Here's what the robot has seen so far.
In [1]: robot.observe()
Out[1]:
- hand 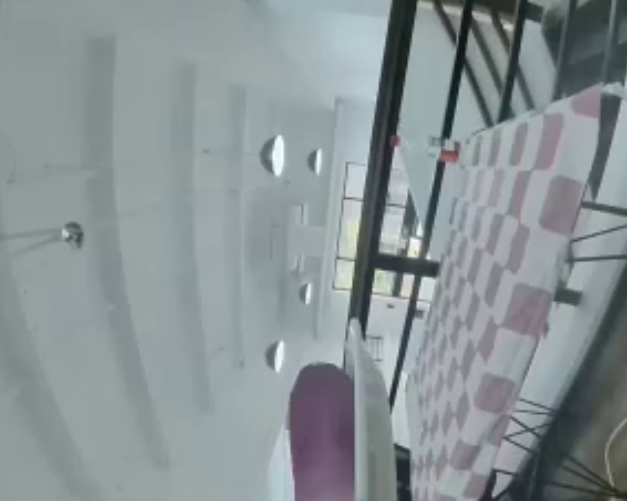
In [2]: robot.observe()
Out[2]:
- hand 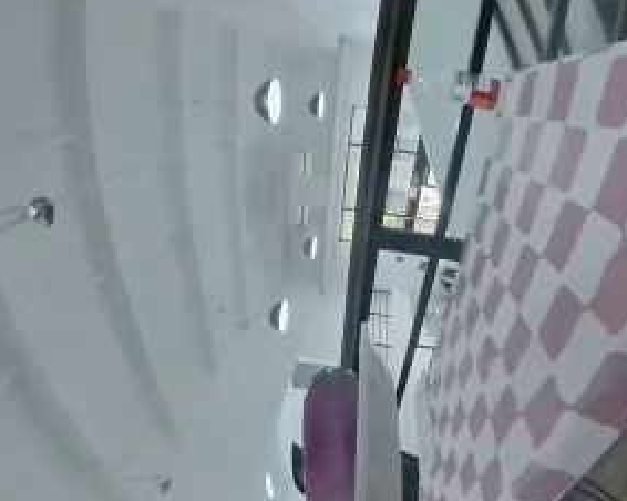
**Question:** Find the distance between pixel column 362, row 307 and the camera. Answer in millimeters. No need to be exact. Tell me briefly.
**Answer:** Looks like 1064 mm.

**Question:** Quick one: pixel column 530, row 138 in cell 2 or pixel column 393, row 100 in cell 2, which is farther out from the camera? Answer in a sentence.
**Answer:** Pixel column 393, row 100 in cell 2 is farther.

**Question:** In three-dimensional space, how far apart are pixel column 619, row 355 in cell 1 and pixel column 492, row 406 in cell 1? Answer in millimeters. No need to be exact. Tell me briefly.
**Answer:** About 885 mm apart.

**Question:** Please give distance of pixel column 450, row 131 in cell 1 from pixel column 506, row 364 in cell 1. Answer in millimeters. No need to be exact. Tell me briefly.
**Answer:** 891 mm or so.

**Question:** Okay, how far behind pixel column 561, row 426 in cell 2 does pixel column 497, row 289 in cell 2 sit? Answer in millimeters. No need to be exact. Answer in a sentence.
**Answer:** It's 293 mm farther away.

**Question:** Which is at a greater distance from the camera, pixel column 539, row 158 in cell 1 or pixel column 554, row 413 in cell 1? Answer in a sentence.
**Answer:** Pixel column 554, row 413 in cell 1 is further.

